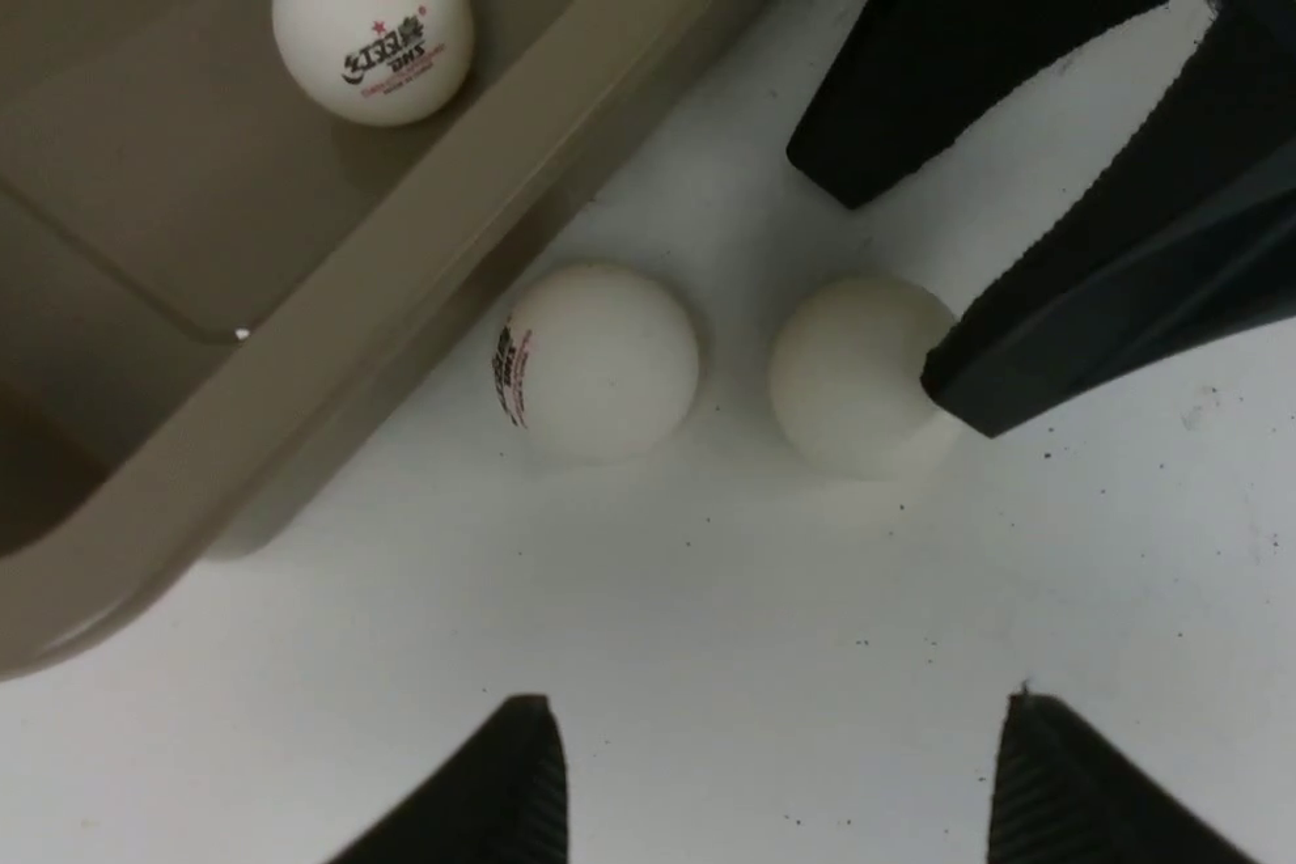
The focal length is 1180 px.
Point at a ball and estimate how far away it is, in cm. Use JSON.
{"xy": [600, 355], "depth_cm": 22.5}
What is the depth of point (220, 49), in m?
0.274
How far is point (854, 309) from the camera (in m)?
0.227
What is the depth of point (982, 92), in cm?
22.1
